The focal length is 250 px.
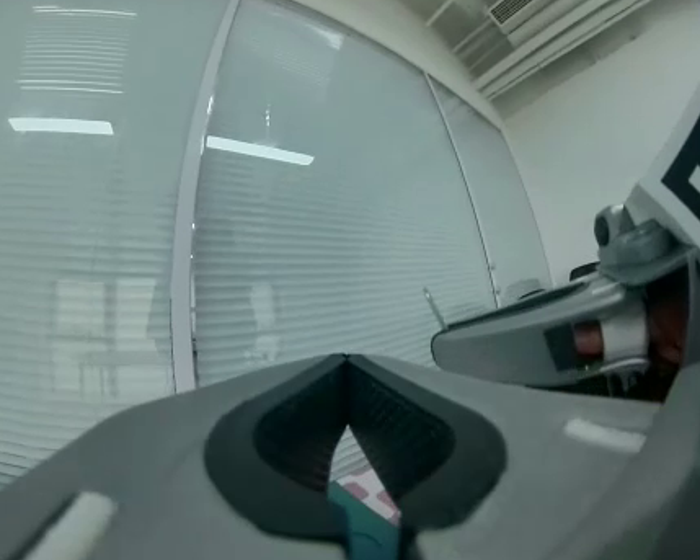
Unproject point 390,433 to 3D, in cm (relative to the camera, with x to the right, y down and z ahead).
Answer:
(1.5, 5.7, 8.7)

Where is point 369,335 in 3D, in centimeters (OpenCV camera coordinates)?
(4.5, 13.0, 58.0)

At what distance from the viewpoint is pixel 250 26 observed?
497 millimetres

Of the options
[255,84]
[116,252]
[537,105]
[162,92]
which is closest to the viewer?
[116,252]

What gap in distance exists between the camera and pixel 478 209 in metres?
1.032

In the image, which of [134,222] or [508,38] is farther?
[508,38]

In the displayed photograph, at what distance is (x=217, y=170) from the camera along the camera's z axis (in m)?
0.429

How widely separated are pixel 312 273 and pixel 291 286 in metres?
0.057

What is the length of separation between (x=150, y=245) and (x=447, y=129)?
130.2cm

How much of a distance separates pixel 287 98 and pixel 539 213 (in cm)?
197.5

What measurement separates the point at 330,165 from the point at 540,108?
2225 millimetres

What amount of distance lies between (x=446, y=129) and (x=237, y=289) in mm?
1203

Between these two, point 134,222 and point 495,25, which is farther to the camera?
point 495,25

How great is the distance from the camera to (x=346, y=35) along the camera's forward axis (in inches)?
30.16

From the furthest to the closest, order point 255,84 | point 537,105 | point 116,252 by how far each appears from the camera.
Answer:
point 537,105 → point 255,84 → point 116,252

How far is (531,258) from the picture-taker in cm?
134.0

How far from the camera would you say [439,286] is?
0.762 meters

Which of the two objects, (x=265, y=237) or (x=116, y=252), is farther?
(x=265, y=237)

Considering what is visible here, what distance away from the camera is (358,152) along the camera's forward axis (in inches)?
25.98

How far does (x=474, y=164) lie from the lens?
112.2 cm

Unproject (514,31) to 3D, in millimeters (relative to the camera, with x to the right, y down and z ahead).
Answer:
(1274, -1758, 1046)

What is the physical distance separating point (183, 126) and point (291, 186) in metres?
0.274

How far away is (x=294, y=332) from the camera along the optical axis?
48.1 cm
